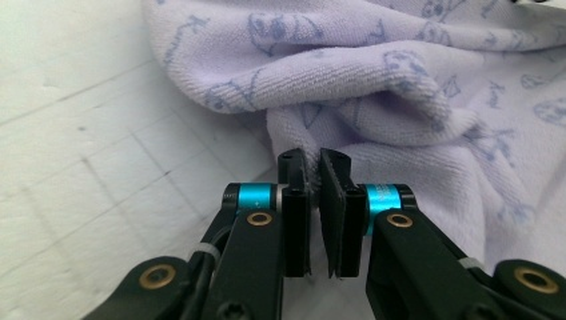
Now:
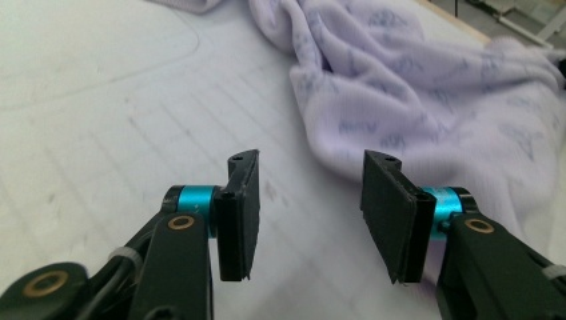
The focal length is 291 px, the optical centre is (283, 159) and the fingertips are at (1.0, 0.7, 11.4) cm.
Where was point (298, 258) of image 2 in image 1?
out of view
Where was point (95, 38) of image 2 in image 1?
[45, 36]
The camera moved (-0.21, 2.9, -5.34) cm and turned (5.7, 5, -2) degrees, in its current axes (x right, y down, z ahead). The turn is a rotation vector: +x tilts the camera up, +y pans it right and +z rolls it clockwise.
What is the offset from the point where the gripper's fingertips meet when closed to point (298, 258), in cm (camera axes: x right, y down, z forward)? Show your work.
In image 1: out of view, so can't triangulate
Depth ≈ 13.4 cm
Right of the camera = (x − centre x) × depth / focal length = (298 − 283) × 13.4 / 291 = 0.7 cm
Down from the camera = (y − centre y) × depth / focal length = (258 − 159) × 13.4 / 291 = 4.6 cm
From the fingertips = (right, down, depth) − fingertips = (0.7, 4.6, 13.4) − (1.0, 0.7, 11.4) = (-0.3, 3.9, 2.0) cm
Would the fingertips close on that exact spot? no
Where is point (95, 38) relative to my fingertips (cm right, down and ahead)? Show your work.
In image 1: (45, 36)
Lens distortion: small
With the camera's turn undone = (45, 36) rotated by (-5.7, -5, 2) degrees = (14, 52)
Disparity in x = 14 − 95 = -81 px
Pixels from centre = 14 − 283 = -269 px
Depth = (focal length × move right − pixels from centre × move ahead) / disparity = (291 × (-0.21) − (-269) × (-5.34)) / (-81) = (-61.11 − 1436.46) / (-81) = -1497.57 / (-81) = 18.5 cm
Right of the camera ≈ -12.1 cm
Down from the camera ≈ -7.9 cm
From the fingertips = (right, down, depth) − fingertips = (-12.1, -7.9, 18.5) − (1.0, 0.7, 11.4) = (-13.1, -8.6, 7.1) cm
Would the fingertips close on that exact spot? no
